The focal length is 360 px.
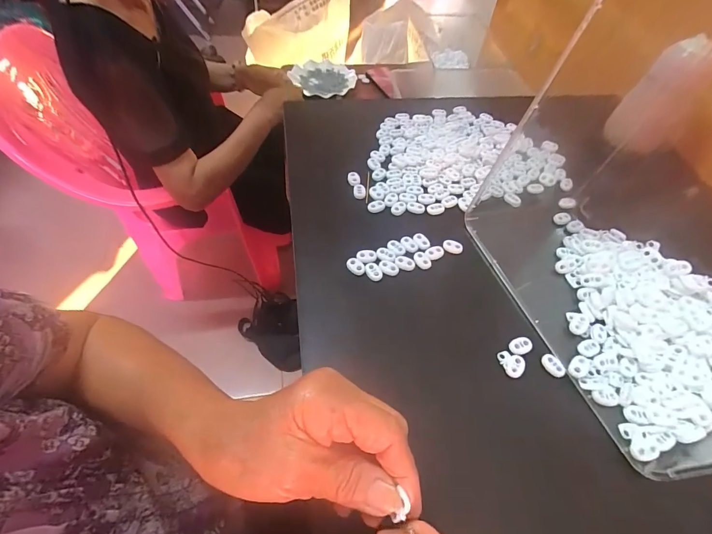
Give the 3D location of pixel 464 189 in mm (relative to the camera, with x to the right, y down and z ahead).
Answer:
(142, -101, 469)

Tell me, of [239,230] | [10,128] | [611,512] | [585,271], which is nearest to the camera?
[611,512]

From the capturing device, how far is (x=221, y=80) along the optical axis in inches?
37.03

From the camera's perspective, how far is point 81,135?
937 millimetres

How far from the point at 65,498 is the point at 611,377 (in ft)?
1.380

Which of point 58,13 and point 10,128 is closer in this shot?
point 58,13

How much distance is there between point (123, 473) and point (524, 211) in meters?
0.466

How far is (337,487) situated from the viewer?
174 millimetres

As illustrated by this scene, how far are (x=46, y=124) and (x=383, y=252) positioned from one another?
0.912 meters

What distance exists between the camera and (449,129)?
53.4 cm

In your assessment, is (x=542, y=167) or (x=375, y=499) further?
(x=542, y=167)

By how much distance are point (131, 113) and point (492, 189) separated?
2.076 ft

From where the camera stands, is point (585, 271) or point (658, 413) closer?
point (658, 413)

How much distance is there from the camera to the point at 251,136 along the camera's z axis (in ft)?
2.480

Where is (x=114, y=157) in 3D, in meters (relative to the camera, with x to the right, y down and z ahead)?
(-0.665, -0.301, 0.985)

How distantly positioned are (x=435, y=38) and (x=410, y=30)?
0.908 feet

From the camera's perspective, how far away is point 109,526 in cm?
22.0

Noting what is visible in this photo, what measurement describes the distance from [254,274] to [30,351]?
0.905m

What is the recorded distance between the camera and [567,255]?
0.408 m

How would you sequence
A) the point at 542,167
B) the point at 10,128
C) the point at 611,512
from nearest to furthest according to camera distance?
the point at 611,512 < the point at 542,167 < the point at 10,128

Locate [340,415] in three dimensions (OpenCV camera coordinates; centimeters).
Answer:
(-0.7, 7.1, 17.0)

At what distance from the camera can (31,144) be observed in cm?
73.8

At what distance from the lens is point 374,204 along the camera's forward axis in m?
0.441
